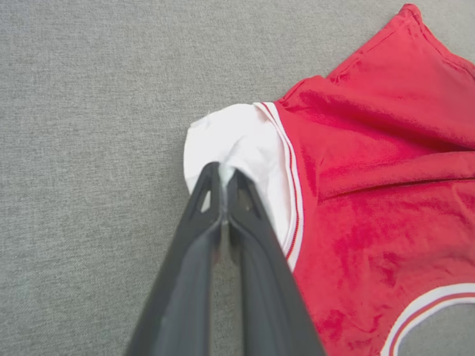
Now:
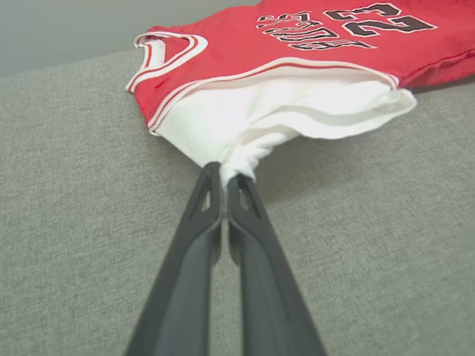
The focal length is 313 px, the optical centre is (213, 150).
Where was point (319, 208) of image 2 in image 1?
[133, 61]
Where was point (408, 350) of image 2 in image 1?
[153, 155]
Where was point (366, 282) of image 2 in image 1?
[144, 112]
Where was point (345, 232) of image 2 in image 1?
[145, 80]
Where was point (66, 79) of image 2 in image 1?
out of view
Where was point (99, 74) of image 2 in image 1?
out of view
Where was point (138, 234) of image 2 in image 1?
out of view
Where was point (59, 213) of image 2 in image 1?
out of view
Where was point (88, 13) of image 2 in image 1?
out of view
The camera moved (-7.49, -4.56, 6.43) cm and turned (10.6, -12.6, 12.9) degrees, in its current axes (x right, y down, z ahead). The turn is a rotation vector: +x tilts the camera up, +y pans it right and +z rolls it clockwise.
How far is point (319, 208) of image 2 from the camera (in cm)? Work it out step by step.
In image 1: (133, 61)
Lens distortion: small
Without the rotation = (133, 61) rotated by (-10.6, 12.6, -12.9) degrees = (194, 134)
Shift in x = 194 - 319 = -125 px
Pixels from centre = 194 - 213 = -19 px
Depth = (focal length * move right - pixels from centre * move ahead) / shift = (313 * (-7.49) - (-19) * 6.43) / (-125) = (-2344.37 - (-122.17)) / (-125) = -2222.2 / (-125) = 17.8 cm
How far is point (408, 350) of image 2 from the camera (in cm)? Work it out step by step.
In image 1: (153, 155)
Lens distortion: too large to triangulate
Depth by eye ≈ 13.4 cm
